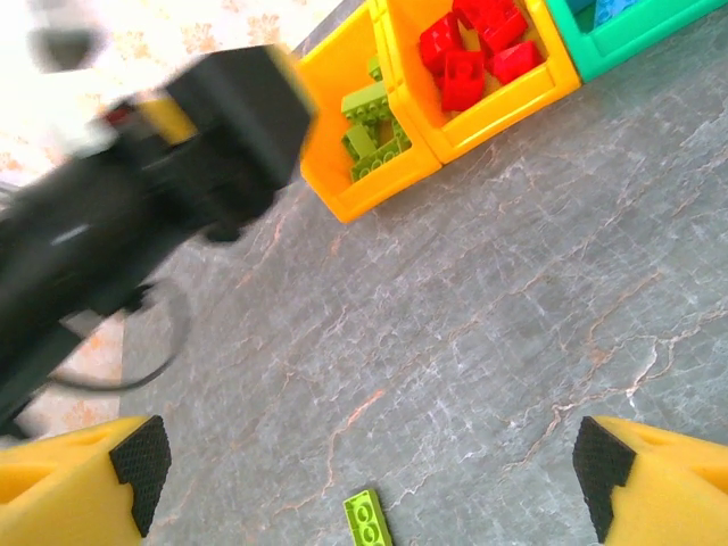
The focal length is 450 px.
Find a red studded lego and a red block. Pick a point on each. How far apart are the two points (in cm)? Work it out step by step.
Red studded lego: pixel (512, 63), depth ≈ 35.1 cm
Red block: pixel (463, 85), depth ≈ 38.6 cm
Difference in the image plane ≈ 3.2 cm
Depth difference = 38.6 - 35.1 = 3.5 cm
Distance = √(difference in the image plane² + depth difference²) = √(3.2² + 3.5²) = 4.7 cm
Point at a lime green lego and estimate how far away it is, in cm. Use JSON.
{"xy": [365, 516], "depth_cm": 37.9}
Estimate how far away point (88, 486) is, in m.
0.068
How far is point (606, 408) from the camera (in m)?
0.287
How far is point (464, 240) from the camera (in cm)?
38.5
